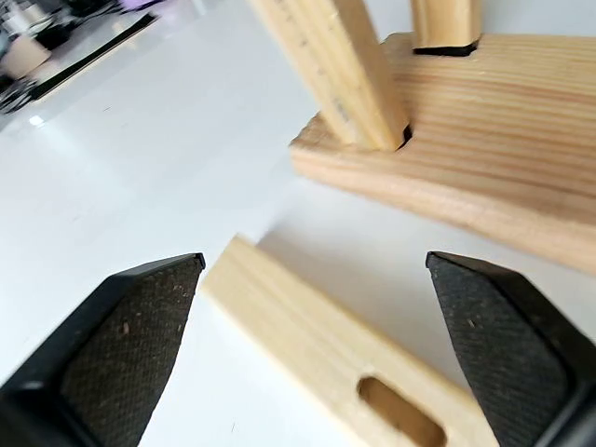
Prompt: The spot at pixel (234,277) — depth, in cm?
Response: Roughly 14.1 cm.

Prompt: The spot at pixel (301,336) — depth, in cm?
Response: Roughly 11.5 cm.

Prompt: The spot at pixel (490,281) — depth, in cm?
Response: Roughly 6.5 cm.

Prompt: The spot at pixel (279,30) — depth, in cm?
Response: Roughly 12.1 cm.

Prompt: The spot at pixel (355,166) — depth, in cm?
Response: Roughly 15.6 cm.

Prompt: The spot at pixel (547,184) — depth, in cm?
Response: Roughly 11.7 cm.

